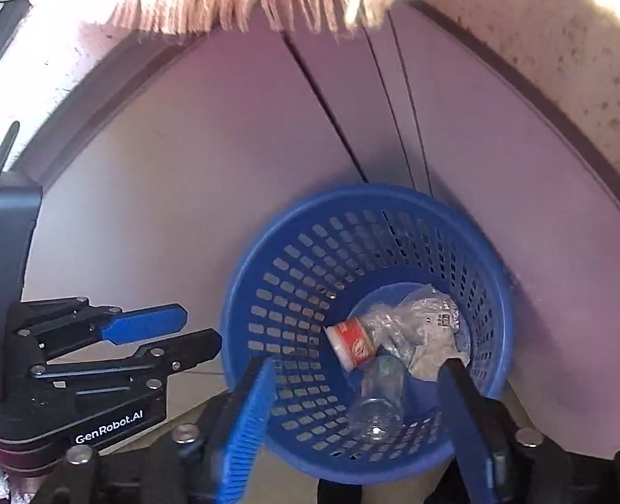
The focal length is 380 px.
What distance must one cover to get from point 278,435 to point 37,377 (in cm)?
24.9

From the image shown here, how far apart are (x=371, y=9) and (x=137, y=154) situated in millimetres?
191

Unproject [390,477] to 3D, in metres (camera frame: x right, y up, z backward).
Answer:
(0.058, -0.175, -0.249)

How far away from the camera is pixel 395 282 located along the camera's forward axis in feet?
1.427

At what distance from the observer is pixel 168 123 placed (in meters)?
0.210

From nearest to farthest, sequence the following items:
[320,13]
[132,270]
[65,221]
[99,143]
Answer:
1. [320,13]
2. [99,143]
3. [65,221]
4. [132,270]

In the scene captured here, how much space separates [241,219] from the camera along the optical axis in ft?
1.061

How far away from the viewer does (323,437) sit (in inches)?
13.12

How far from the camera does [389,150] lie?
1.067ft

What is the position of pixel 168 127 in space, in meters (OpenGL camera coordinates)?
(-0.089, 0.077, -0.213)

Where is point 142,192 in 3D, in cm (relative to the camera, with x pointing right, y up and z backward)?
(-11.9, 4.2, -24.5)

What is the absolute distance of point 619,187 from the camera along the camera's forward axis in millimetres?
59

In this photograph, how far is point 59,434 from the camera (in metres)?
0.084

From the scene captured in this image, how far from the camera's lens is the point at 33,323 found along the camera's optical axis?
0.143m

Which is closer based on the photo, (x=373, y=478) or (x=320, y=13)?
(x=320, y=13)

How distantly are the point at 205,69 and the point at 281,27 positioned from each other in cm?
9.8

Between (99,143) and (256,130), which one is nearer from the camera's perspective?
(99,143)

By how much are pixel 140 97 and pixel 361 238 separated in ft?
0.831

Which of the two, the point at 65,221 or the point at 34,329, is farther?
the point at 65,221

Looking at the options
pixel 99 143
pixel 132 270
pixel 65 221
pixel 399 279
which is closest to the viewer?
pixel 99 143

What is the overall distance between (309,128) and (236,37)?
99mm

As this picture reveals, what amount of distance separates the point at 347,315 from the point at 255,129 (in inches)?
10.52

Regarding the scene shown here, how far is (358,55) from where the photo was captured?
0.736 ft
